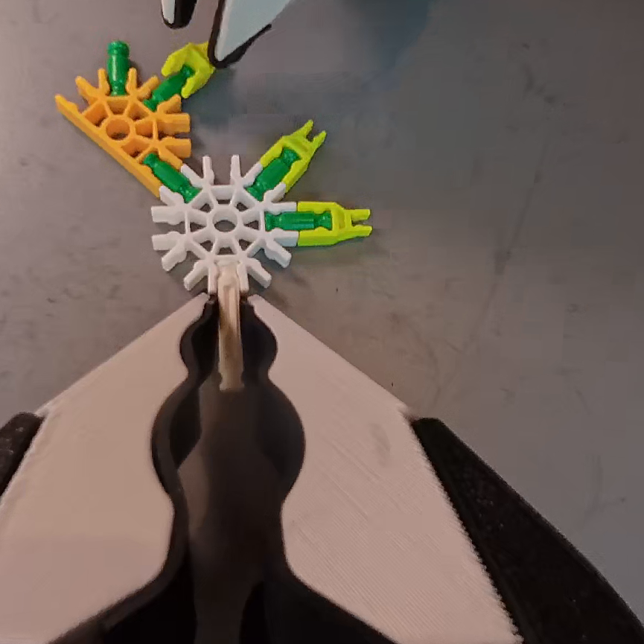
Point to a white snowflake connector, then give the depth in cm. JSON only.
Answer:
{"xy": [223, 225], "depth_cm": 16.0}

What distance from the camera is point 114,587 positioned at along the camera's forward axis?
0.213 feet

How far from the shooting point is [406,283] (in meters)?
0.17

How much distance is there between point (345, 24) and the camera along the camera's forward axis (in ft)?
0.61

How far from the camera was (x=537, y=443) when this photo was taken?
0.16 metres

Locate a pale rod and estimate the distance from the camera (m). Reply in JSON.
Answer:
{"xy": [229, 333], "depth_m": 0.146}

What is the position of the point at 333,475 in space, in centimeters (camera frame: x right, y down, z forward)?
(0.1, 2.2, 8.6)

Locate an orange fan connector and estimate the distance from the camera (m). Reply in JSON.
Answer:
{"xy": [126, 121], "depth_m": 0.158}

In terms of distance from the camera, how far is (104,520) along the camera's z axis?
74mm

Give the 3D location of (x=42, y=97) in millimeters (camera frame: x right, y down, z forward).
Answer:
(-78, -62, 161)

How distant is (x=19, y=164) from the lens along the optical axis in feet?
0.51

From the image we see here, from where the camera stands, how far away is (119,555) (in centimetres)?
6.9

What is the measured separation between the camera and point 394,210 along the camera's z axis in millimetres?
172
